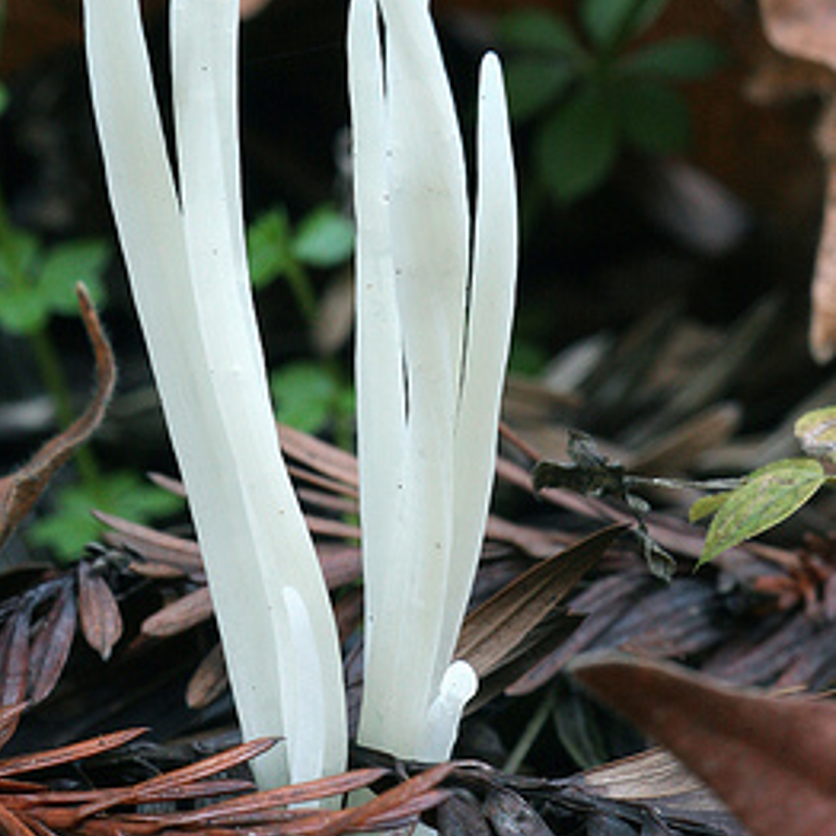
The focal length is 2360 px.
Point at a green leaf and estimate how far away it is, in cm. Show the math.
Location: (94, 502)
Endpoints: (30, 534), (164, 489)
Size in pixels = √((164 - 30)² + (534 - 489)²) = 141 px
True size ≈ 1.0 cm
Distance from the camera = focal length × true size / size in pixels = 2360 × 1.0 / 141 = 16.7 cm
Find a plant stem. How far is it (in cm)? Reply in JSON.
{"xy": [11, 250], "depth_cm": 18.4}
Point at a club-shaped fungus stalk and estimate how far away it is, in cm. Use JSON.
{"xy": [205, 266], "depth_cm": 13.1}
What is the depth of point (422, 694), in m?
0.134
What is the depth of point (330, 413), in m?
0.176
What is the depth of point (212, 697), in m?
0.142
